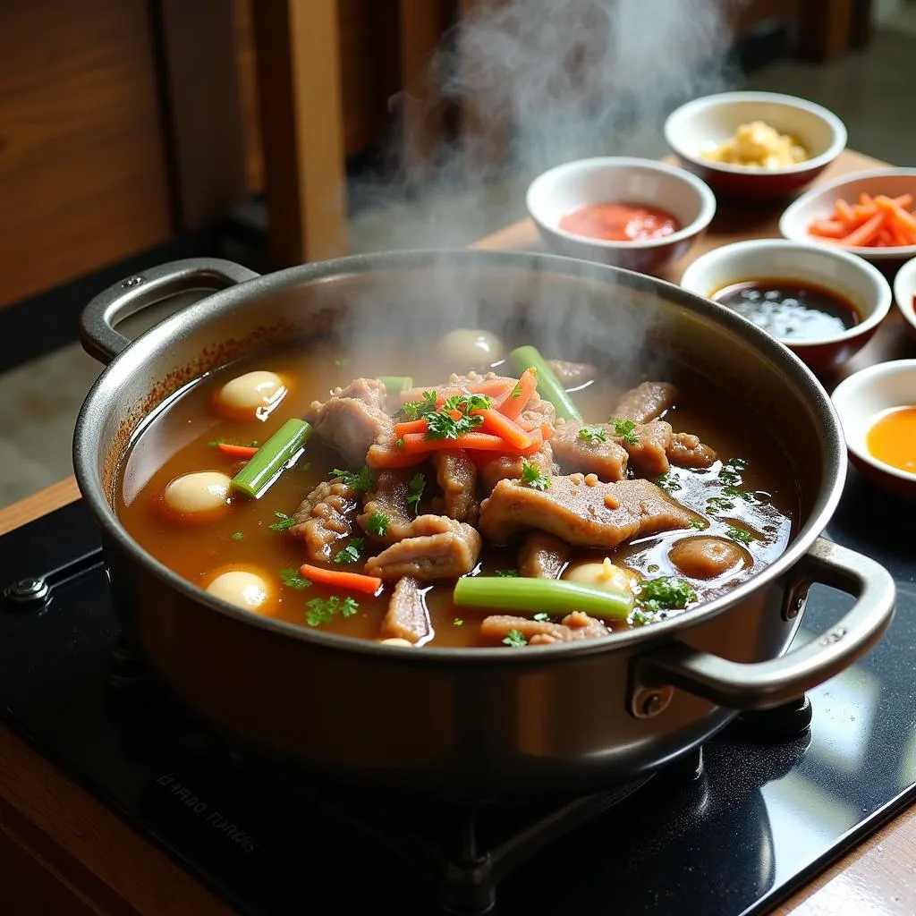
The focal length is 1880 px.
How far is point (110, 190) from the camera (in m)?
1.491
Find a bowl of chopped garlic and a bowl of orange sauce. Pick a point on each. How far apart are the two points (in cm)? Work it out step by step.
Bowl of chopped garlic: pixel (755, 142), depth: about 111.3 cm
Bowl of orange sauce: pixel (621, 212), depth: about 108.0 cm
Gap in the image plane: about 9.4 cm
Depth gap = 111.3 - 108.0 = 3.3 cm
Total distance = sqrt(gap in the image plane^2 + depth gap^2) = sqrt(9.4^2 + 3.3^2) = 10.0 cm
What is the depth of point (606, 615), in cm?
74.1
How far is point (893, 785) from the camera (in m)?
0.746
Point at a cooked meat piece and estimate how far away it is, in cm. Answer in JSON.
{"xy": [582, 510], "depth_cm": 77.1}
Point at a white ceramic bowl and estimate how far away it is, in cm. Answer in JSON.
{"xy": [801, 271], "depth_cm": 101.2}
